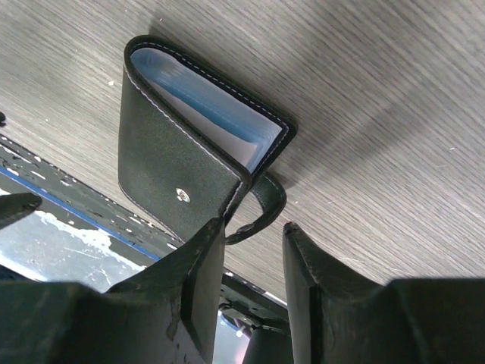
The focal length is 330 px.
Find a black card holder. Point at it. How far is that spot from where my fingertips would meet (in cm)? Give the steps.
Where the fingertips would meet: pixel (252, 226), depth ≈ 14.9 cm
Black card holder: pixel (203, 138), depth ≈ 11.6 cm
Forward = object depth - fingertip depth = 11.6 - 14.9 = -3.3 cm
Right of the fingertips ≈ -1.7 cm
Down from the fingertips ≈ -3.5 cm
Total distance = sqrt(forward^2 + right^2 + down^2) = sqrt((-3.3)^2 + (-1.7)^2 + (-3.5)^2) = 5.1 cm
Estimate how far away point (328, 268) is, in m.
0.089
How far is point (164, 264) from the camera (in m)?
0.092
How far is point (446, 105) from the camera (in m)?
0.116
